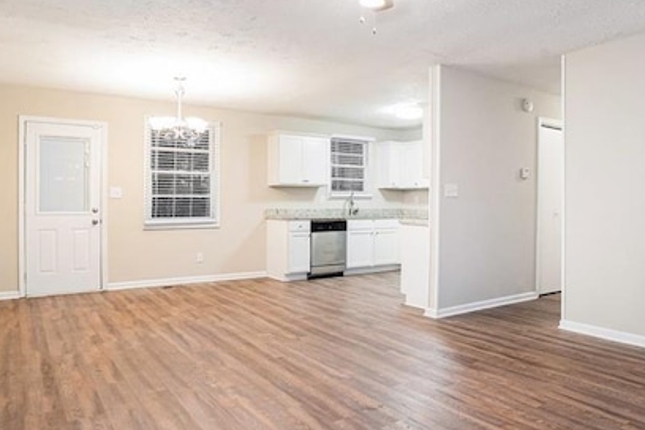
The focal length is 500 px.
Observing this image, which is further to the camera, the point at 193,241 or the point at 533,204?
the point at 193,241

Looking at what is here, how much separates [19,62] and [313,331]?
3.78 metres

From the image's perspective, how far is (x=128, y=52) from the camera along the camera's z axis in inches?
180

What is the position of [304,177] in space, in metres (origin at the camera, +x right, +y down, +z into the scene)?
(-0.26, -0.56, 7.71)

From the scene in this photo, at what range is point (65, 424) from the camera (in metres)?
2.53

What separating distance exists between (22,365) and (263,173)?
4648mm

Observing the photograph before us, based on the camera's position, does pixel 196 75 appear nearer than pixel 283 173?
Yes

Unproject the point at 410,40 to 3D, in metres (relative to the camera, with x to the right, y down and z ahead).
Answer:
(0.73, -1.43, 4.12)

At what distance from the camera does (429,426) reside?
2.46 m

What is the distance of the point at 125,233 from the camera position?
258 inches

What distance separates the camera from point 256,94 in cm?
628

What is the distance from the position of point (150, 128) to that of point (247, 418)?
499 cm

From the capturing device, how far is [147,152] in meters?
6.72

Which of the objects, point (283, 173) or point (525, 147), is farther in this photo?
point (283, 173)

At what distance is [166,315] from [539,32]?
4180mm

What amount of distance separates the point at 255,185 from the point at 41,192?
2770 mm

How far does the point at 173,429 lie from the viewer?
97.3 inches

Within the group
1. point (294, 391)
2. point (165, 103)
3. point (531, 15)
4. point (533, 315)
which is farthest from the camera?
point (165, 103)

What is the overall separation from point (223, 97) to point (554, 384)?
5.11m

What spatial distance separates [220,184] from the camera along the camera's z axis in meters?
7.28

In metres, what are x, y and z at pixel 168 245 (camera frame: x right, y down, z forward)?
(-2.07, 0.42, 6.87)

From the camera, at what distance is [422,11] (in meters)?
3.49

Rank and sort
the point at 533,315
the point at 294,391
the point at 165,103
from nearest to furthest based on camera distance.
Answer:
1. the point at 294,391
2. the point at 533,315
3. the point at 165,103
